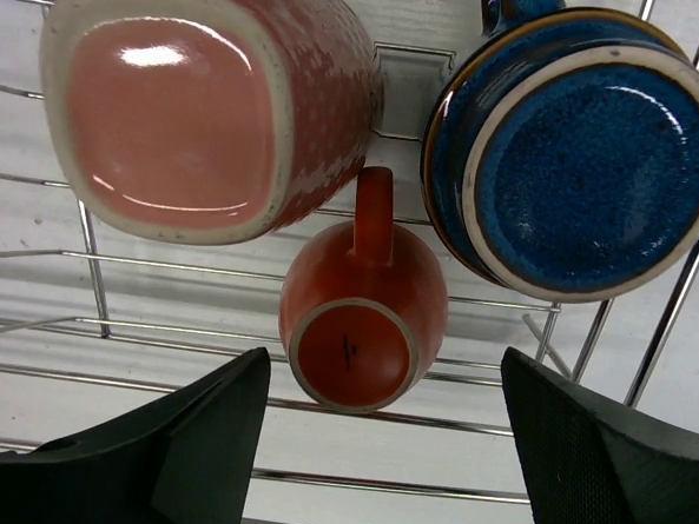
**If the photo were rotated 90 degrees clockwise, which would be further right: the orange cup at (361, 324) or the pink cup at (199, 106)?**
the pink cup

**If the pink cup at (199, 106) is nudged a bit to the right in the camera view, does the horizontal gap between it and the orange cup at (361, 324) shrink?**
yes

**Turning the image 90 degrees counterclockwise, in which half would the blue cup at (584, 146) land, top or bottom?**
top

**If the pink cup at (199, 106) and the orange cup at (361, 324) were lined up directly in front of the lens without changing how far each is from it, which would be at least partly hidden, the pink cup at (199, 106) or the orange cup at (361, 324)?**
the orange cup

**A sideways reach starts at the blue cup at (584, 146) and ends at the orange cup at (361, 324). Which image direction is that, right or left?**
left

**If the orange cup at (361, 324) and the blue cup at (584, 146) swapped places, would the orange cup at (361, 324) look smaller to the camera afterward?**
no

